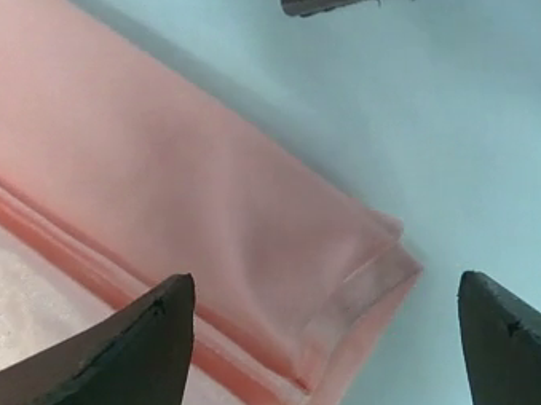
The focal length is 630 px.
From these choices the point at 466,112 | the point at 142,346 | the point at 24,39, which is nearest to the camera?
the point at 142,346

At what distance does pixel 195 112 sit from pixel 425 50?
67 mm

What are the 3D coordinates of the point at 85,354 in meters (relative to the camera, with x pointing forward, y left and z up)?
(0.098, 0.028, -0.023)

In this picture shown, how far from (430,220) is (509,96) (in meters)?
0.041

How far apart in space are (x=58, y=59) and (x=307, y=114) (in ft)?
0.244

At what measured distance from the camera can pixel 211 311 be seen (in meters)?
0.184

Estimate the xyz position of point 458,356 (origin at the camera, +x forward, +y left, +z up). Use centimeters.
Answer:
(17.6, -5.5, -4.5)

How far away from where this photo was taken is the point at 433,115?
0.557 ft

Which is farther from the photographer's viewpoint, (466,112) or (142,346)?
(466,112)

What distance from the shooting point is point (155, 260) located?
7.32 inches

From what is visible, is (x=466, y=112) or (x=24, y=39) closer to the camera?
(x=466, y=112)

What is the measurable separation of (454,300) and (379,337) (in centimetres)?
2.4

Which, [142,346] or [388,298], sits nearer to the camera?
[142,346]

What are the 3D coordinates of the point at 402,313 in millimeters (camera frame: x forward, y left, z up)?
(178, -39, -32)

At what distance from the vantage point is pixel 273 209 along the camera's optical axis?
179mm

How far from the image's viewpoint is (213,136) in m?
0.181

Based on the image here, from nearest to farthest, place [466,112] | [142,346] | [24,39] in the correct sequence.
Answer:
[142,346]
[466,112]
[24,39]

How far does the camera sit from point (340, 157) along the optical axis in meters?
0.176

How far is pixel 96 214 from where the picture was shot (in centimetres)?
18.9

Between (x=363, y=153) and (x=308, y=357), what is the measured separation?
0.061m

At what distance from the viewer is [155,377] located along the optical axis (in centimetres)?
12.0

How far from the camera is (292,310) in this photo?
7.10 inches

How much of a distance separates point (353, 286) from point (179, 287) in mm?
58
